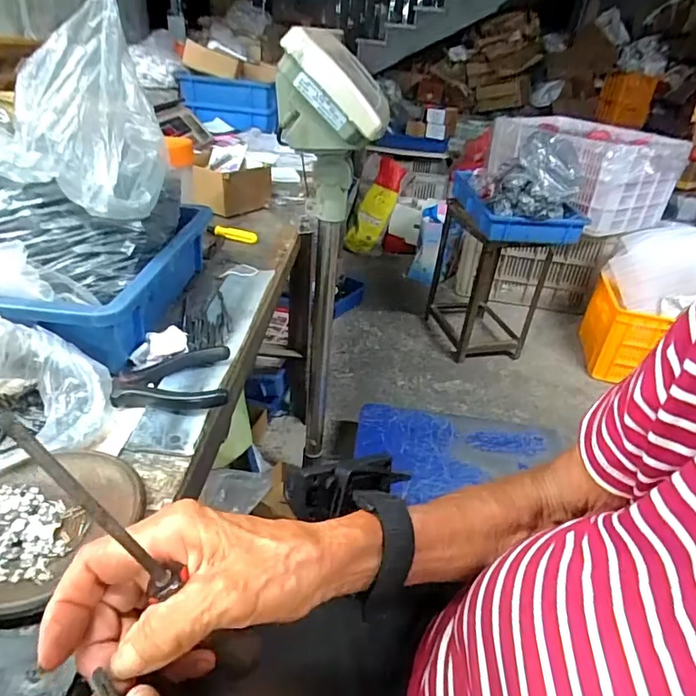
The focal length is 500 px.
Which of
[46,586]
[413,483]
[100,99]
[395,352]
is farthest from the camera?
[395,352]

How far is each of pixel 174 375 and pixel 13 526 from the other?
6.66 inches

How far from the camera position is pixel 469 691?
0.25 m

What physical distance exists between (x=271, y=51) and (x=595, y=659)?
2.16 metres

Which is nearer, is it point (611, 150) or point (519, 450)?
point (519, 450)

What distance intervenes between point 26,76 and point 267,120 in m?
1.07

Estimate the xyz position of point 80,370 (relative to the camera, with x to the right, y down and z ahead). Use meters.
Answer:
(-0.217, 0.018, 0.403)

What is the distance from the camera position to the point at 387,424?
3.982 ft

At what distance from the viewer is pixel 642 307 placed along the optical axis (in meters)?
1.57

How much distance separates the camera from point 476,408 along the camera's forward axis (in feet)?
4.91

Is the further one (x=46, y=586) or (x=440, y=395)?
(x=440, y=395)

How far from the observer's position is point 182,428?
39.4cm

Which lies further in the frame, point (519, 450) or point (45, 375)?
point (519, 450)

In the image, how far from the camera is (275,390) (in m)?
1.32

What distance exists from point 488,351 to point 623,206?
2.248ft

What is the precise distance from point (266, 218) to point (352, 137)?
0.23 metres

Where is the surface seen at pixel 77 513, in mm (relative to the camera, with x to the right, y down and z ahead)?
(-175, 107, 322)

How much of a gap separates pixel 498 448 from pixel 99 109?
103.7 cm

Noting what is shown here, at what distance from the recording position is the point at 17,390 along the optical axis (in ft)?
1.38

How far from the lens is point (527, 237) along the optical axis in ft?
4.46

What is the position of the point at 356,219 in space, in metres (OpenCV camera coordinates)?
(0.038, -0.612, 2.366)

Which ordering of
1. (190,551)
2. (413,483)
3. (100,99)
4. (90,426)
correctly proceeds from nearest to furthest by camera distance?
(190,551) < (90,426) < (100,99) < (413,483)

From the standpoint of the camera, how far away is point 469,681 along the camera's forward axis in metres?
0.25
